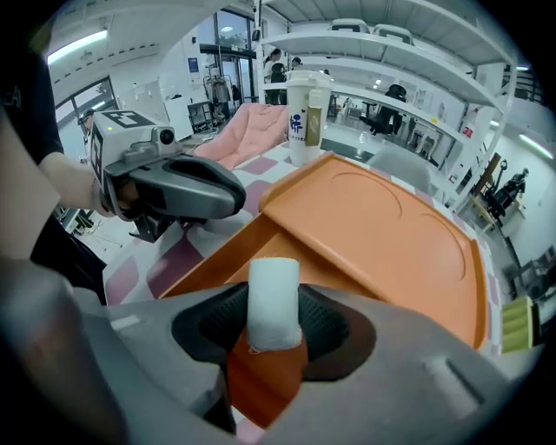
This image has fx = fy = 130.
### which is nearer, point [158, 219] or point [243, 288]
Point [243, 288]

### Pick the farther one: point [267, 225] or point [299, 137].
Point [299, 137]

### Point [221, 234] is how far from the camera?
7.1 in

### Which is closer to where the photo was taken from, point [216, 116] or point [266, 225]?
Point [266, 225]

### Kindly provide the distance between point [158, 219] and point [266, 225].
5.0 in

